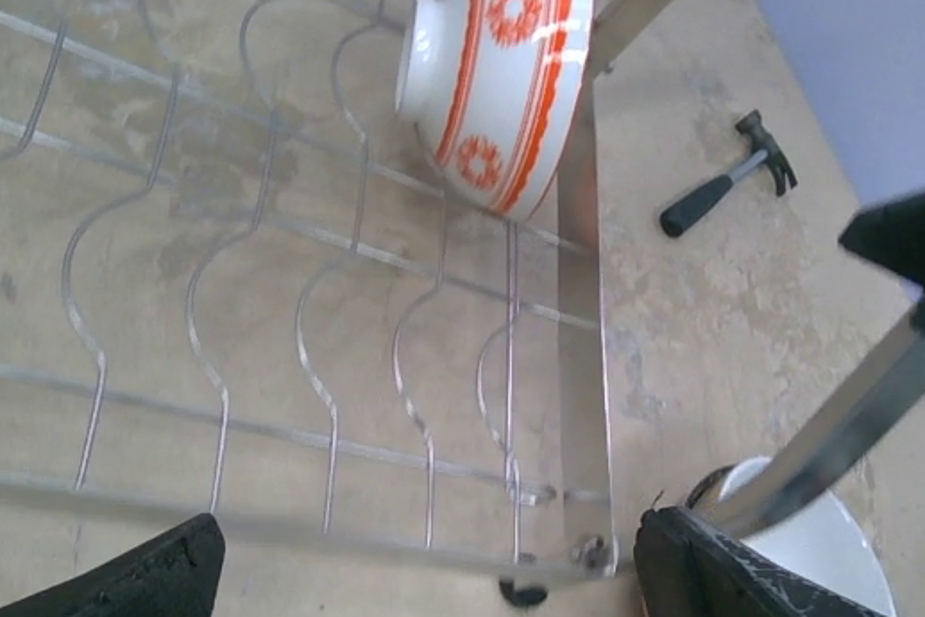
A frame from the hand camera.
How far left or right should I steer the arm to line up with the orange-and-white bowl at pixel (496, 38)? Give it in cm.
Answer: Right 1.2 cm.
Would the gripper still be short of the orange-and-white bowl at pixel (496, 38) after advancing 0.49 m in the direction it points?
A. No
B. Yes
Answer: A
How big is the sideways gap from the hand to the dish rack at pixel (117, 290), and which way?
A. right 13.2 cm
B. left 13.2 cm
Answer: B
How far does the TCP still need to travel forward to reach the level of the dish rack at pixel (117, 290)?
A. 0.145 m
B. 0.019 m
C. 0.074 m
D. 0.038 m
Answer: A
